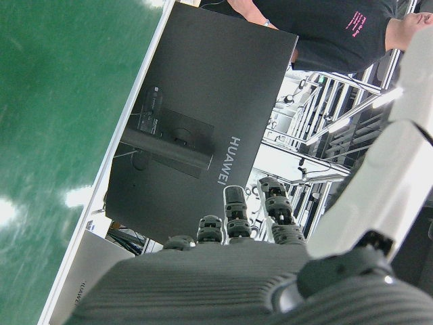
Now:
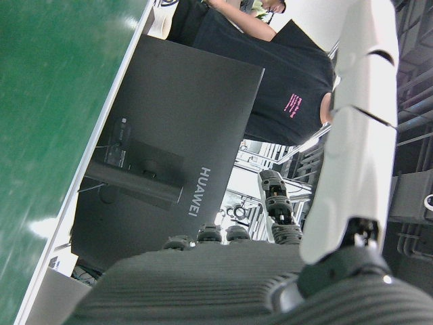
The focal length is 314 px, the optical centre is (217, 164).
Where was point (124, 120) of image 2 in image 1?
[156, 88]
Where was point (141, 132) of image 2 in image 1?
[172, 101]
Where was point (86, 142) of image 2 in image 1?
[127, 98]
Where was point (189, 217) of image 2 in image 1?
[218, 185]
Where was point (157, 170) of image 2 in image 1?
[188, 139]
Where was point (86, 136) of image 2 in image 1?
[128, 92]
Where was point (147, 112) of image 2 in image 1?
[179, 81]
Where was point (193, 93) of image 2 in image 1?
[225, 61]
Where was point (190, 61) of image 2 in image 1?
[223, 29]
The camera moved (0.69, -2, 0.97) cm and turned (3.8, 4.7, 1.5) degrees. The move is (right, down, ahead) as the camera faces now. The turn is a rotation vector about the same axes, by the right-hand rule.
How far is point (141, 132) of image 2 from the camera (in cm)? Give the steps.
In image 1: (172, 101)
Lens distortion: small
Corrected for the turn = (172, 101) rotated by (-3.8, -4.7, -1.5) degrees = (145, 123)
Disparity in y = 123 − 132 = -9 px, too small to triangulate
Estimated depth ≈ 65.1 cm
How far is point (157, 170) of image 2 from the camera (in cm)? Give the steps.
In image 1: (188, 139)
Lens distortion: small
Corrected for the turn = (188, 139) rotated by (-3.8, -4.7, -1.5) degrees = (162, 161)
Disparity in y = 161 − 170 = -9 px, too small to triangulate
Estimated depth ≈ 65.3 cm
